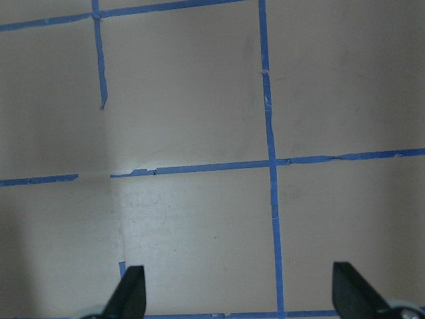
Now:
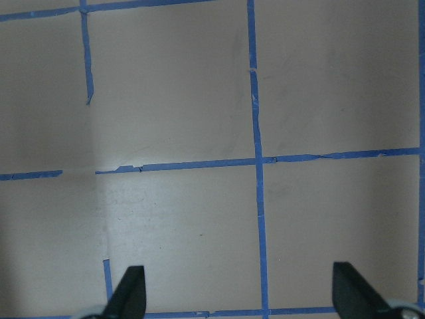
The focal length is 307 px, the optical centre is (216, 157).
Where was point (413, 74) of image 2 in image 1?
out of view
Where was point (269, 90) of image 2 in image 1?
[282, 92]
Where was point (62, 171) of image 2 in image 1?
[77, 175]
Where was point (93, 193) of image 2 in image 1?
[109, 196]
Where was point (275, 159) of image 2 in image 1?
[289, 161]
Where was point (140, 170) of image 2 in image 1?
[154, 173]
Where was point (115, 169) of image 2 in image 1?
[129, 172]
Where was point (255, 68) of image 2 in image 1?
[267, 70]
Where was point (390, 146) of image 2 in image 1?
[407, 146]
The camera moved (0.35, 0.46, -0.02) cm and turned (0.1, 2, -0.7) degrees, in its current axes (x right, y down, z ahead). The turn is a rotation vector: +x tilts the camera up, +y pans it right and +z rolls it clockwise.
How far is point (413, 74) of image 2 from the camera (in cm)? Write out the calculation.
In image 1: out of view, so can't triangulate
Depth ≈ 43.9 cm
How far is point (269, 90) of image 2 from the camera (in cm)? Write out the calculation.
In image 1: (282, 92)
Lens distortion: small
With the camera's turn undone = (282, 92) rotated by (-0.1, -2, 0.7) degrees = (272, 94)
Disparity in y = 94 - 90 = 4 px, too small to triangulate
Depth ≈ 45.0 cm
